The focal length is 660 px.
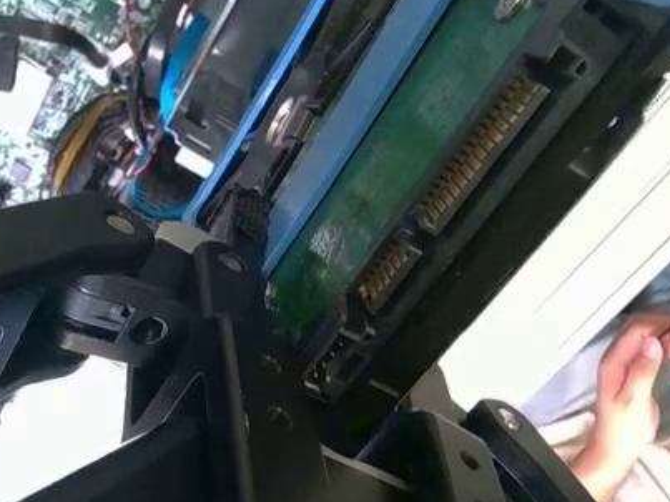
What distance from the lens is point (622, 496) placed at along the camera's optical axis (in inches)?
24.52

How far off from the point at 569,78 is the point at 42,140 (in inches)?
14.00

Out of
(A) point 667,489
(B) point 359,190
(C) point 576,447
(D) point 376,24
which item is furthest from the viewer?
(C) point 576,447

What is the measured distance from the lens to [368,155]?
4.71 inches

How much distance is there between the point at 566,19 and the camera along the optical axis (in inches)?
3.49

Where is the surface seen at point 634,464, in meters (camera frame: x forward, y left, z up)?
(0.613, -0.268, -0.193)

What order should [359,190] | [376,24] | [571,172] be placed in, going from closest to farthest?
[571,172] → [359,190] → [376,24]

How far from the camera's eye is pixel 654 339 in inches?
22.78

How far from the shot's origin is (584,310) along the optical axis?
0.510 m

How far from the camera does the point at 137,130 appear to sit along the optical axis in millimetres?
306

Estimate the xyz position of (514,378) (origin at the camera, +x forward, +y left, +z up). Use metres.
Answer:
(0.532, -0.141, -0.101)

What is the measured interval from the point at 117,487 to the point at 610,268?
18.98 inches

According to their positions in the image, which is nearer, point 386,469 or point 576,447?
point 386,469

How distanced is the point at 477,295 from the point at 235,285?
1.52 inches

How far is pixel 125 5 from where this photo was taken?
35.2 cm

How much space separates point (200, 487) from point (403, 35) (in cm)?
8.6

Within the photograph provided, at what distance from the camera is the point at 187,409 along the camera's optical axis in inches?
3.54

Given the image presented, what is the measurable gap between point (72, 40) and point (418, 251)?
206 millimetres

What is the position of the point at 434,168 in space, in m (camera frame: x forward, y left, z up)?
(0.102, -0.015, 0.012)

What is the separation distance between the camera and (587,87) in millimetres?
90

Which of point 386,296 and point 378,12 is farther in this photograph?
point 378,12

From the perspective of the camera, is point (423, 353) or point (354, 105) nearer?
point (423, 353)

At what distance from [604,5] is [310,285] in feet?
0.201
